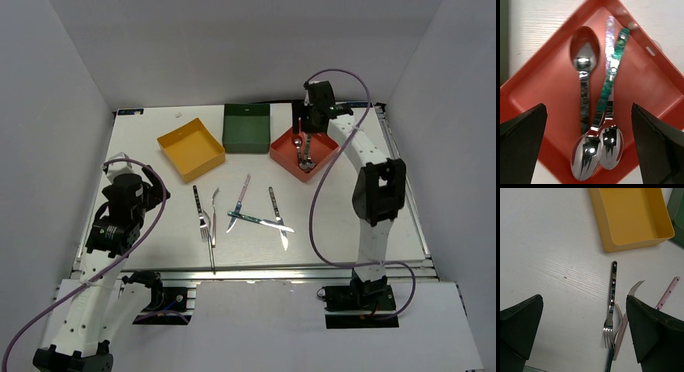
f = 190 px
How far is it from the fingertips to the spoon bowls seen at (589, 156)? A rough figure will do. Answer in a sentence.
The straight-line distance between the gripper tips and the spoon bowls seen at (589, 156) is 11 centimeters.

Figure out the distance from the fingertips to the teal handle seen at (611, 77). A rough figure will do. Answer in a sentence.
Measured at the fingertips, my distance to the teal handle seen at (611, 77) is 11 centimeters.

